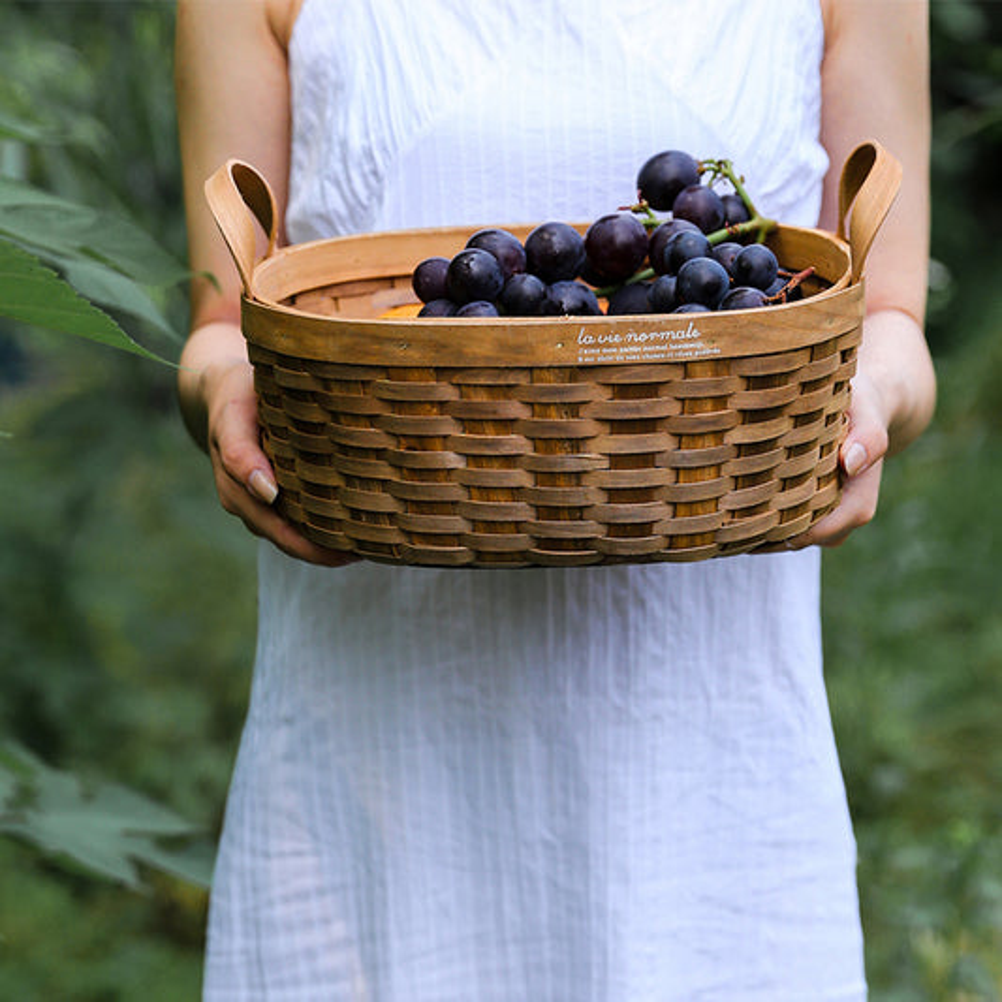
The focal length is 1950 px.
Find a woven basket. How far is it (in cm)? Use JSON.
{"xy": [546, 403], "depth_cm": 87.7}
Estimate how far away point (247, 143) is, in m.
1.192
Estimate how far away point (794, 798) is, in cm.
118.7
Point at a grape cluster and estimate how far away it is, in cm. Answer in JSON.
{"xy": [623, 256], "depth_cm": 98.0}
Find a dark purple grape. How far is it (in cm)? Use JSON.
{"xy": [615, 245], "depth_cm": 97.6}
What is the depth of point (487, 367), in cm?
87.1
